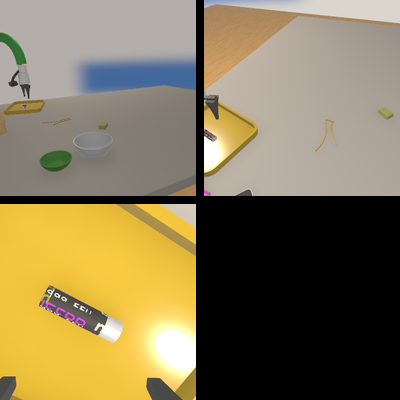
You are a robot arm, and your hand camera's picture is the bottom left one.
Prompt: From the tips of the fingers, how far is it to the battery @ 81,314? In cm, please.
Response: around 4.9 centimeters

